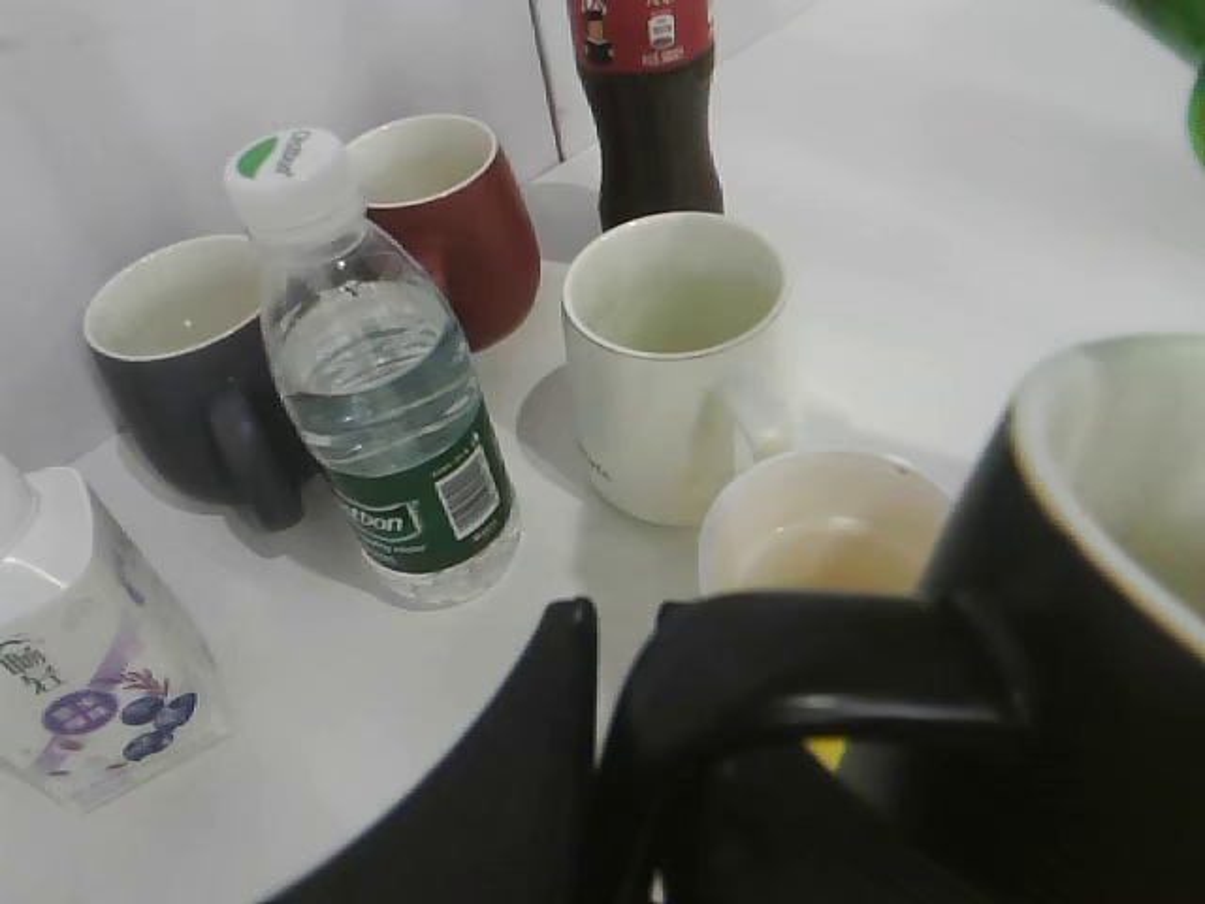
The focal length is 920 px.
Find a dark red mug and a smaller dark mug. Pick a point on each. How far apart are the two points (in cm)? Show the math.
Dark red mug: pixel (443, 208), depth ~ 39.8 cm
Smaller dark mug: pixel (179, 358), depth ~ 33.3 cm
Difference across the image ~ 10.8 cm
Depth difference = 39.8 - 33.3 = 6.5 cm
Distance = sqrt(difference across the image**2 + depth difference**2) = sqrt(10.8**2 + 6.5**2) = 12.6 cm
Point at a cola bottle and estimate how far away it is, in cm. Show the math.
Position in the image: (646, 104)
Opposite edges: (594, 114), (708, 97)
Apparent size = sqrt((708 - 594)**2 + (114 - 97)**2) = 115 px
Real size ~ 5.0 cm
Depth = focal length * real size / apparent size = 920 * 5.0 / 115 = 40.0 cm
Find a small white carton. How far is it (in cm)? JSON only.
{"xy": [76, 641], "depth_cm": 26.3}
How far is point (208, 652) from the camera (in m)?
0.336
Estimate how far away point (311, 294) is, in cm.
25.7
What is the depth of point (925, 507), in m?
0.271
